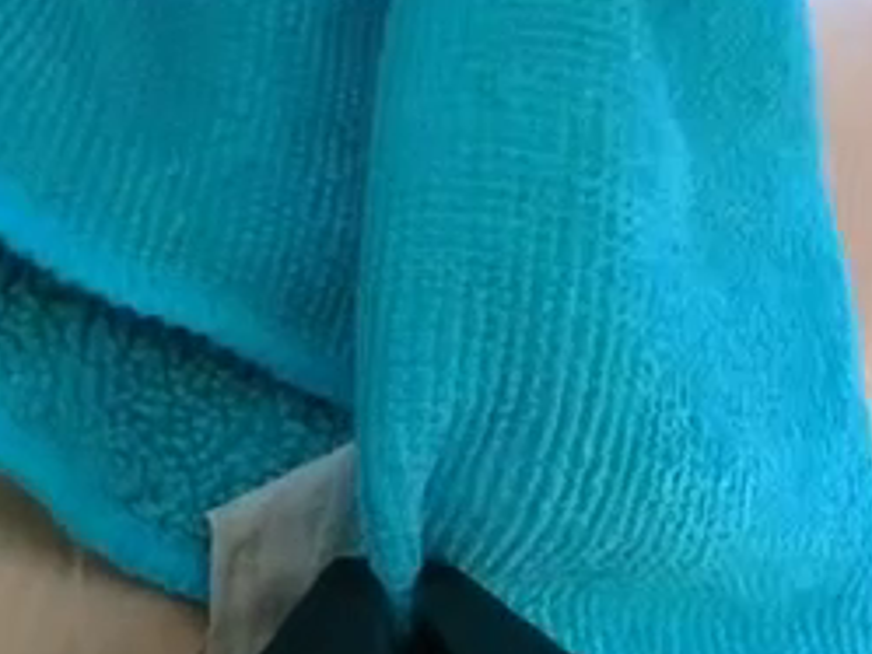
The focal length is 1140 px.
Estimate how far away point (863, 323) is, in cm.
18.6
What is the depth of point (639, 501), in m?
0.113
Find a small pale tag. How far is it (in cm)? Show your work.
Position in the image: (281, 533)
Endpoints: (210, 611), (356, 456)
Span in pixels = sqrt((356 - 210)^2 + (611 - 456)^2) = 213 px
Actual span ≈ 2.1 cm
Depth = focal length * actual span / span in pixels = 1140 * 2.1 / 213 = 11.2 cm
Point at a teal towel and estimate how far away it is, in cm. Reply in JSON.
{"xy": [281, 75], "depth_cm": 12.4}
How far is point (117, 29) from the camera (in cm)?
11.3
